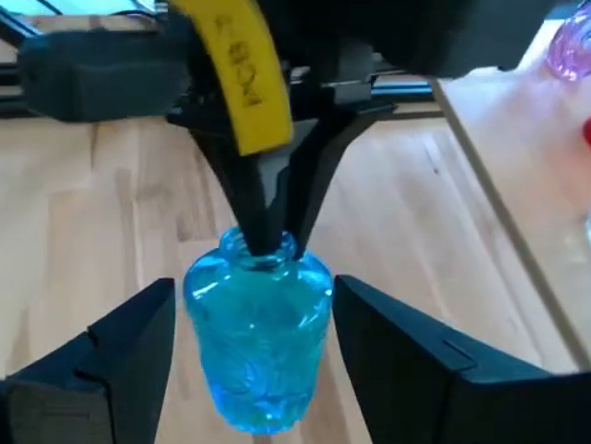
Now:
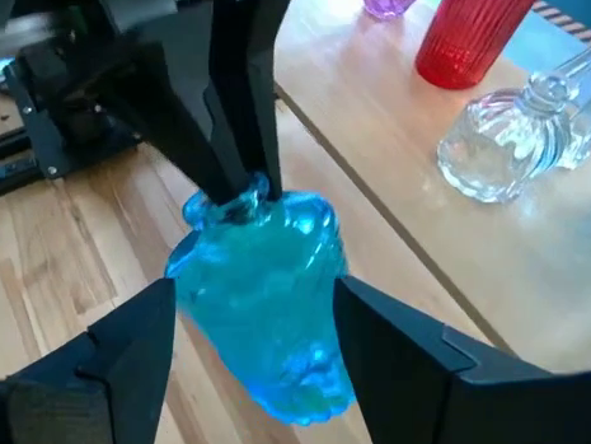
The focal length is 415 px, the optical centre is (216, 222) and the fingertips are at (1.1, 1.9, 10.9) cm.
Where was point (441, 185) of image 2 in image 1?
[584, 243]
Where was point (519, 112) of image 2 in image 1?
out of view
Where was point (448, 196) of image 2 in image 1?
[588, 255]
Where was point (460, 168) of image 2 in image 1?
out of view
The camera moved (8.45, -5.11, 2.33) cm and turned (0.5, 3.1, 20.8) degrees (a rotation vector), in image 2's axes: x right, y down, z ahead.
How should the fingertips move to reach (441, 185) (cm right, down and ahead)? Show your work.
Match in image 1: (584, 243)
Lens distortion: small
Without the rotation = (584, 243) rotated by (-0.5, -3.1, -20.8) degrees = (531, 123)
Parallax in x = 531 - 441 = 90 px
Pixels from centre = 531 - 216 = 315 px
Depth = (focal length * move right - pixels from centre * move ahead) / parallax = (415 * 8.45 - 315 * 2.33) / 90 = (3506.75 - 733.95) / 90 = 2772.8 / 90 = 30.8 cm
Right of the camera: about 16.8 cm
Down from the camera: about -2.8 cm
From the fingertips = (right, down, depth) - fingertips = (16.8, -2.8, 30.8) - (1.1, 1.9, 10.9) = (15.7, -4.7, 19.9) cm
Between the fingers? no
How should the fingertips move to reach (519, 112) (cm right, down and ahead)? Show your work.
Match in image 1: out of view, so can't triangulate
Estimated depth: about 25.2 cm
Right of the camera: about 18.7 cm
Down from the camera: about -6.8 cm
From the fingertips = (right, down, depth) - fingertips = (18.7, -6.8, 25.2) - (1.1, 1.9, 10.9) = (17.6, -8.7, 14.3) cm
Between the fingers? no
